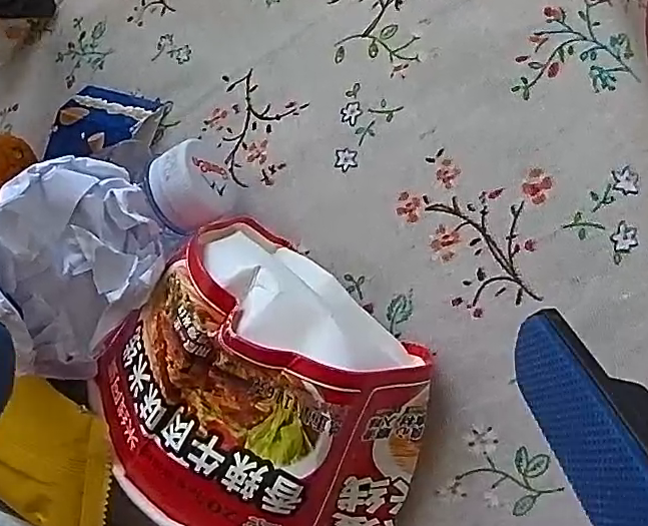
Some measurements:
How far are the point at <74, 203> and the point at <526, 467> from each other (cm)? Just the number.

16.6

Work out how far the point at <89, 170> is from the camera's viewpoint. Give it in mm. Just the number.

194

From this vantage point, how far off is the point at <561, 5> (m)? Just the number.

0.197

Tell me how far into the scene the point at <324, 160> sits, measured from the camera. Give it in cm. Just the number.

22.9

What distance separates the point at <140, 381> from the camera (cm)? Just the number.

19.2

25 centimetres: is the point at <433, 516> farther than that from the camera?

nope

